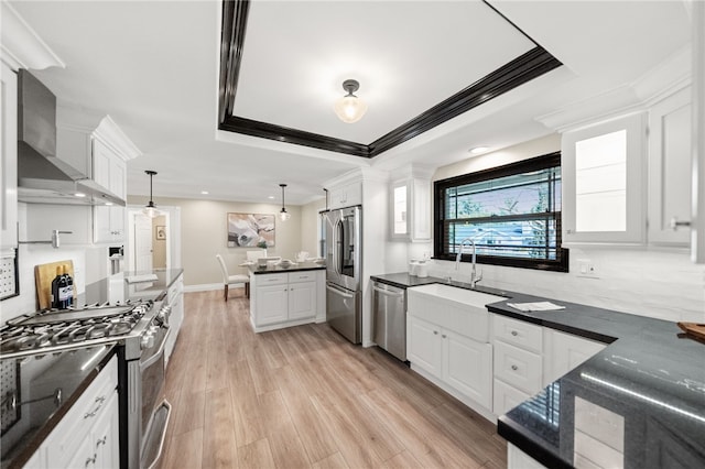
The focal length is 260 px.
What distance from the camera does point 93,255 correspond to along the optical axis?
2.54 m

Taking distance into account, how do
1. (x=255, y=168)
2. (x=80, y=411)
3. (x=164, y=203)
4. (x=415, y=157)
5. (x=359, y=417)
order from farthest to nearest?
1. (x=164, y=203)
2. (x=255, y=168)
3. (x=415, y=157)
4. (x=359, y=417)
5. (x=80, y=411)

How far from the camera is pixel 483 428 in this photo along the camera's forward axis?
1.95 metres

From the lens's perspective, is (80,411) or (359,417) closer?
(80,411)

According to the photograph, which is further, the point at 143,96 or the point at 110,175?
the point at 110,175

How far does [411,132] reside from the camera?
8.48 feet

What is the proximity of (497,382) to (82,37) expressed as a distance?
123 inches

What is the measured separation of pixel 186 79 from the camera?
155 cm

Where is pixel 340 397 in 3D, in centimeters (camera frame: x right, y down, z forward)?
(-10, 144, 232)

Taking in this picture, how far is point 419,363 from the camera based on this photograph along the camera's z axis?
263 cm

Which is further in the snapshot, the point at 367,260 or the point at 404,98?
the point at 367,260

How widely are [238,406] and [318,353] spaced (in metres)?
1.13

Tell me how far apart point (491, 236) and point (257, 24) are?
8.79ft

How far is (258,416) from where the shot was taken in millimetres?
2092

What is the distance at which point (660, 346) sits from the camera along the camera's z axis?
4.22ft

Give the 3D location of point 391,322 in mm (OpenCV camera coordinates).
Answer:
(451, 1011, 3043)

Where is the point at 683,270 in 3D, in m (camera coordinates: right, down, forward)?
(2.04, 0.22, 1.62)

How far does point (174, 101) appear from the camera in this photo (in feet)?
5.87

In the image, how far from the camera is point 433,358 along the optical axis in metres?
2.48

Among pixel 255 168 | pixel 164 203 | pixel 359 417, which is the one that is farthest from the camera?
pixel 164 203

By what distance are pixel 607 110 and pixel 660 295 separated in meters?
1.23

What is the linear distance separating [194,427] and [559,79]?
3.36m

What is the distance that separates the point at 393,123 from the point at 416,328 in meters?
2.05
